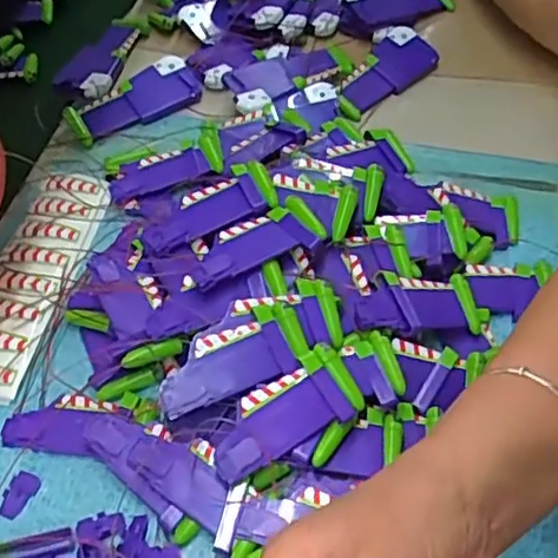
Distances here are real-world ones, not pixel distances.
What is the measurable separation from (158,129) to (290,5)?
189mm

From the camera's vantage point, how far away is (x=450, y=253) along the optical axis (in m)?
0.477

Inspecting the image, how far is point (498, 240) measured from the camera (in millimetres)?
521

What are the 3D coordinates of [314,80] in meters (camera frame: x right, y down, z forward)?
(0.032, -0.176, 0.617)

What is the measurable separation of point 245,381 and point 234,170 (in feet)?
0.519

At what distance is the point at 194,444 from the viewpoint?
0.408m

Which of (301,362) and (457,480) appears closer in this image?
(457,480)

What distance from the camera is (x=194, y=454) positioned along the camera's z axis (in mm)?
405

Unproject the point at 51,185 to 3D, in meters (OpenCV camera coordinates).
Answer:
(-0.181, -0.074, 0.553)

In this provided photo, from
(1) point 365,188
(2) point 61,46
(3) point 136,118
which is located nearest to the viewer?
(1) point 365,188

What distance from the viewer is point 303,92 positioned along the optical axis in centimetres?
59.7

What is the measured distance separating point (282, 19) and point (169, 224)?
0.292 metres

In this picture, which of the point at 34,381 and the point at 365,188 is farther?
the point at 365,188

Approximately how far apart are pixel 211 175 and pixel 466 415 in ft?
1.024

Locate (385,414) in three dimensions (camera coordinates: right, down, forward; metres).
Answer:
(0.063, 0.080, 0.413)

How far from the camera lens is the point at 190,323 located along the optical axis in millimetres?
437

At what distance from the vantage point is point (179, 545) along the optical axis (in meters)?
0.391

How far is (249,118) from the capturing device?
0.591 metres

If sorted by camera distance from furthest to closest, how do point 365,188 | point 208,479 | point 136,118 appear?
point 136,118 > point 365,188 > point 208,479

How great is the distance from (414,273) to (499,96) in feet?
0.874

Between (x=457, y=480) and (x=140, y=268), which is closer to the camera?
(x=457, y=480)

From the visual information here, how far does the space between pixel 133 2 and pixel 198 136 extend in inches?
10.15

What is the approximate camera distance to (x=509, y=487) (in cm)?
28.7
